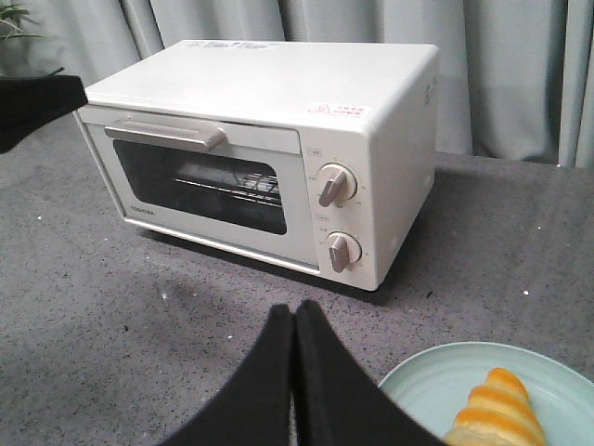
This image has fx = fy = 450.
Any idea how far point column 488, row 143 is from point column 566, row 368 (cm)? Leave out the unit. 41.9
Which one is more distant from the lens: point column 237, row 379 or point column 547, row 316? point column 547, row 316
How much is the distance from point column 237, row 379 to point column 122, row 134 (cm)? Leave out the unit. 42.8
